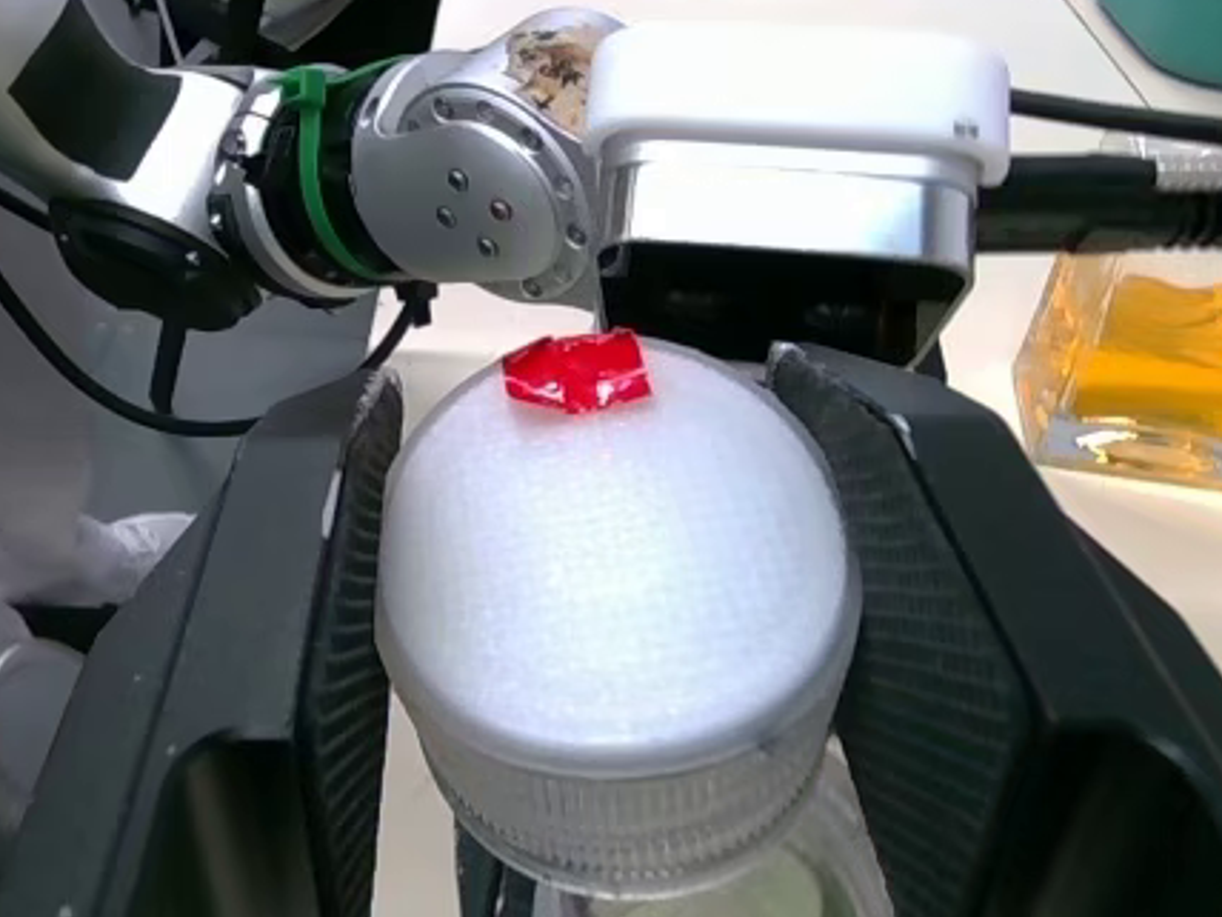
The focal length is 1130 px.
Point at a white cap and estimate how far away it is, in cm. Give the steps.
Pixel: (618, 609)
Edge pixels: (588, 416), (660, 893)
Span in the image = sqrt((660 - 588)**2 + (893 - 416)**2) = 482 px
True span ~ 3.5 cm
Depth = focal length * true span / span in the image = 1130 * 3.5 / 482 = 8.2 cm
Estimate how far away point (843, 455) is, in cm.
8.4
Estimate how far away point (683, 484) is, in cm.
8.2
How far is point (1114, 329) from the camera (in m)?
0.365
